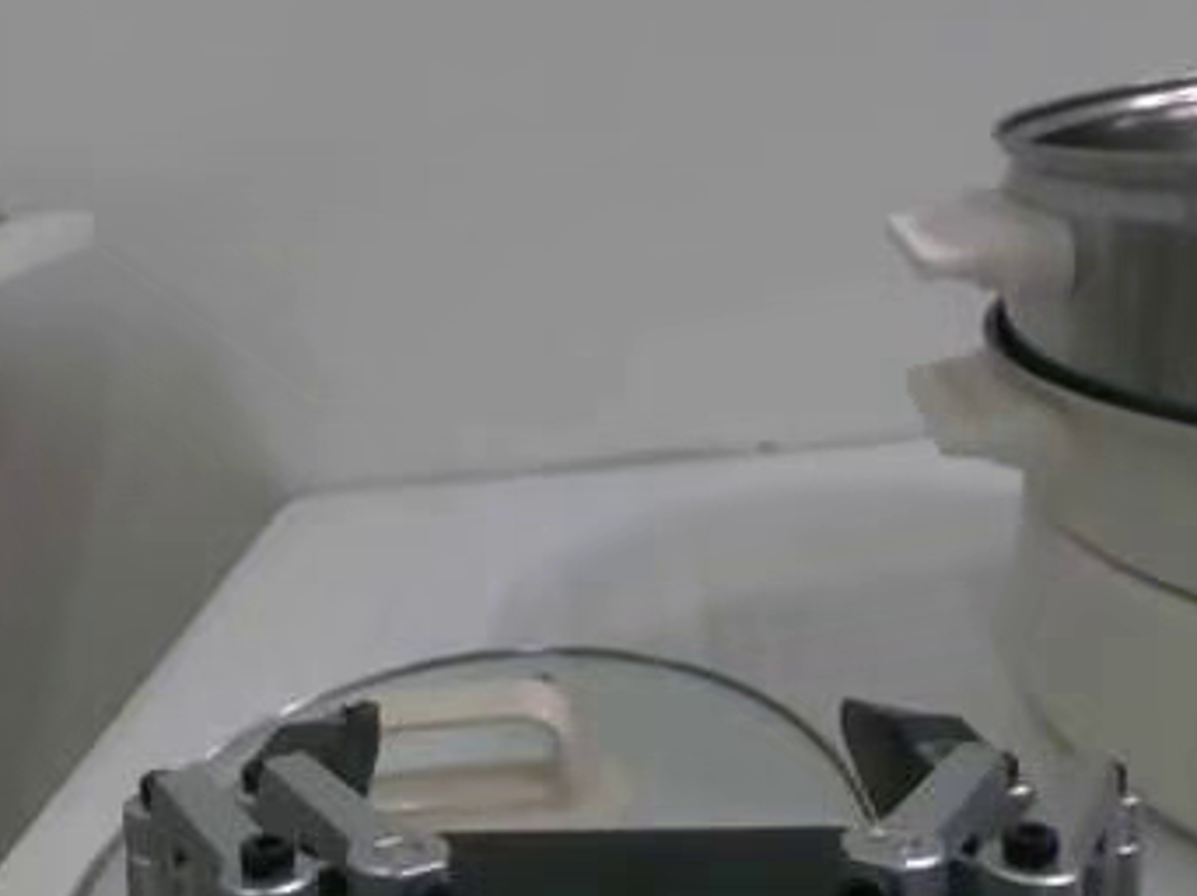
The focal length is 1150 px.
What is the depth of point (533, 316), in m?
0.724
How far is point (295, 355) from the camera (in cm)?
74.5
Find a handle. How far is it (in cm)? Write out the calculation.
Pixel: (981, 243)
Edges: (897, 243), (1072, 243)
Size in pixels = 1072 − 897 = 175 px
Physical size ≈ 5.3 cm
Depth = focal length × physical size ÷ size in pixels = 1150 × 5.3 ÷ 175 = 34.8 cm
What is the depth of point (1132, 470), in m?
0.337
